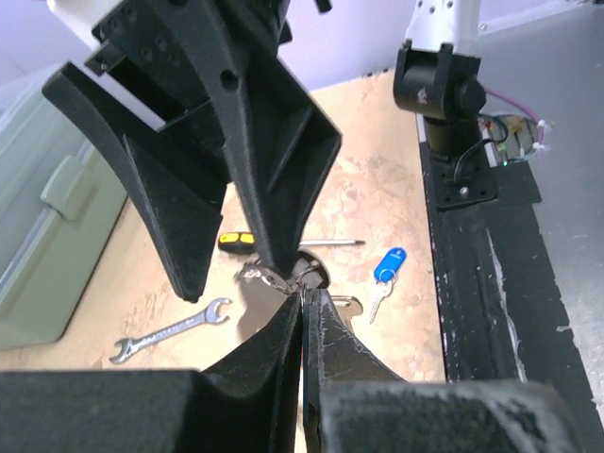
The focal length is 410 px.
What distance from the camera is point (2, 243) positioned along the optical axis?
1.791ft

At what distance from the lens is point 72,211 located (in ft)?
2.051

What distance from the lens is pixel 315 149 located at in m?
0.196

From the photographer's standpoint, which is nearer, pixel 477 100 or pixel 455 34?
pixel 455 34

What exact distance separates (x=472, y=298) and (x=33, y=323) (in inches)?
21.80

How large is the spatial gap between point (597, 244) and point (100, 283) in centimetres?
65.7

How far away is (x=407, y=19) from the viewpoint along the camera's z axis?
2.222 feet

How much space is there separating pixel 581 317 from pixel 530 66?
389 mm

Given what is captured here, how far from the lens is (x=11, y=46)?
80.6 cm

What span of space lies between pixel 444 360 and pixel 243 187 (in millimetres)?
295

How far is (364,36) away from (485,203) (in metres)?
0.414

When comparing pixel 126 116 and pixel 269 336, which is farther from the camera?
pixel 126 116

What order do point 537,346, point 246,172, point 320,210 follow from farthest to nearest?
point 320,210 > point 537,346 > point 246,172

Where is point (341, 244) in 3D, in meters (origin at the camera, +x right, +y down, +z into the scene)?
(0.050, 0.023, 0.502)

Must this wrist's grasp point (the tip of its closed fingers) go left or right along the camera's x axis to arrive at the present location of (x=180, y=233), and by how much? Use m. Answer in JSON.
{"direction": "left", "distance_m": 0.062}

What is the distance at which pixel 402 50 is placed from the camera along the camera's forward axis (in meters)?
0.420

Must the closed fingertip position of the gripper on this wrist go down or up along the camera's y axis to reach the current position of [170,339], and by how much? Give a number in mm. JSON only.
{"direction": "down", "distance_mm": 116}

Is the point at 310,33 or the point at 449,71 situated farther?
the point at 310,33

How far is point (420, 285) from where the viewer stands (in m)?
0.427

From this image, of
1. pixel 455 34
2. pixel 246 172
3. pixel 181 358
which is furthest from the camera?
pixel 181 358

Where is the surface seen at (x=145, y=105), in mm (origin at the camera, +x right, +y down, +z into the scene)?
(-80, -63, 216)

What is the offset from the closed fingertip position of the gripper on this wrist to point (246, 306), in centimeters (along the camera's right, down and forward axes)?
(-6.9, 7.1, 35.1)

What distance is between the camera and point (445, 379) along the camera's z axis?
360 millimetres

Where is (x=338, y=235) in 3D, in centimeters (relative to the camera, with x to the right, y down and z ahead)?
(4.7, 1.1, 51.4)

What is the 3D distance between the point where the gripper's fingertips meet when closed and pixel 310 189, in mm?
58

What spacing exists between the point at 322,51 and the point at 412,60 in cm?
35.7

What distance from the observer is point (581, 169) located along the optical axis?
1.393 ft
